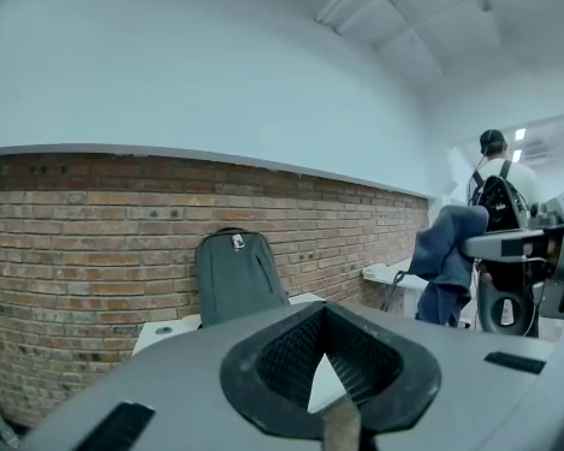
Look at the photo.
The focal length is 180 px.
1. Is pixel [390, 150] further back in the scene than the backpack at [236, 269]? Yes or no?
yes
